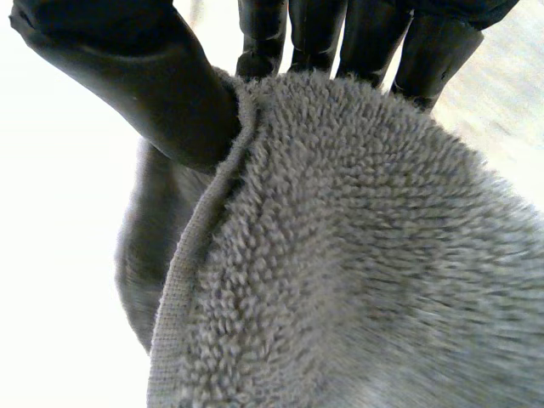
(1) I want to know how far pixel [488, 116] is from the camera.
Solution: Judging by eye, pixel [488, 116] is 19.5in from the camera.
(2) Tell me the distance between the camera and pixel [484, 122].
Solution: From the viewpoint of this photo, pixel [484, 122] is 19.6in away.
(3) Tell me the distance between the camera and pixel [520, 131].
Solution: The range from the camera to pixel [520, 131] is 18.7in.
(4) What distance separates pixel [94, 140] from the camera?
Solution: Pixel [94, 140] is at a depth of 18.3in.
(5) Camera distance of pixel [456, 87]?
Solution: The range from the camera to pixel [456, 87] is 20.1in.
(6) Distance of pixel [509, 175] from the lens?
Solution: The distance from the camera to pixel [509, 175] comes out to 19.4in.
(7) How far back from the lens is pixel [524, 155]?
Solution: In this image, the depth of pixel [524, 155] is roughly 18.8in.
